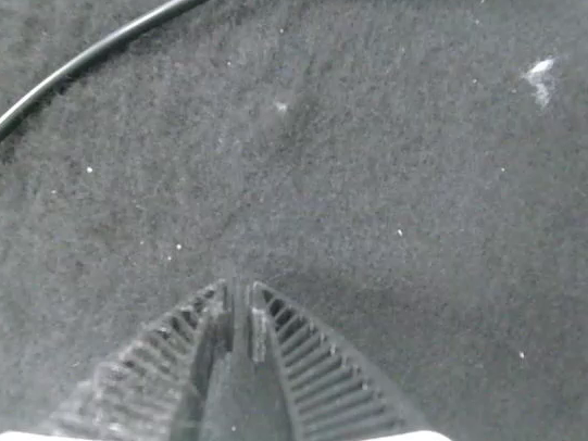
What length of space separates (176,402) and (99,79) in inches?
3.78

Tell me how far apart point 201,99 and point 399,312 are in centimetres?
8.1

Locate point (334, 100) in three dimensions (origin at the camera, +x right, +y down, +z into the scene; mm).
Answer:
(11, -34, 140)

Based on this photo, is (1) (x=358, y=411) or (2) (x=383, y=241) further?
(2) (x=383, y=241)

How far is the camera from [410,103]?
14.1 cm

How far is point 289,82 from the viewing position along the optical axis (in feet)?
0.461

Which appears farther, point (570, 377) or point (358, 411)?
point (570, 377)

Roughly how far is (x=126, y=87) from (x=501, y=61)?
10.6cm

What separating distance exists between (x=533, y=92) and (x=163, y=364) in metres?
0.122

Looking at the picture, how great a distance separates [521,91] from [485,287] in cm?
5.6

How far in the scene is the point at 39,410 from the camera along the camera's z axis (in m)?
0.131

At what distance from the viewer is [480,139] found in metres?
0.141

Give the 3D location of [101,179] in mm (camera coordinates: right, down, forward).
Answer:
(-54, -11, 136)

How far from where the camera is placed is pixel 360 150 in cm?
14.0

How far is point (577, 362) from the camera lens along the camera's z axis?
0.448ft

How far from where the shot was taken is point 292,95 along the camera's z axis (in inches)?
5.52

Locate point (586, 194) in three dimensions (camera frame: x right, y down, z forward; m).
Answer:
(0.080, -0.007, 0.141)

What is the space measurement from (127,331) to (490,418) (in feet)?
0.330

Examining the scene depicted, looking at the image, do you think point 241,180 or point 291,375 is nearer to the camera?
point 291,375

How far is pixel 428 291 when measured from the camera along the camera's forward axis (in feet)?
0.449

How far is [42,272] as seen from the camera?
5.28 inches
